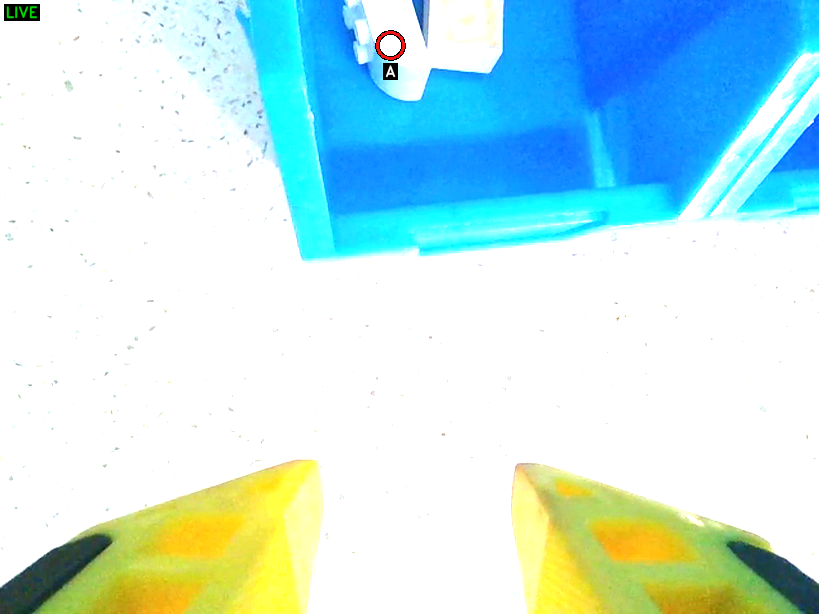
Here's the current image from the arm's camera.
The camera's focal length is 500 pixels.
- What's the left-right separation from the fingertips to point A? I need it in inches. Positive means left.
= +0.4
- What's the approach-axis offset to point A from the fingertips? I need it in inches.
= 6.0
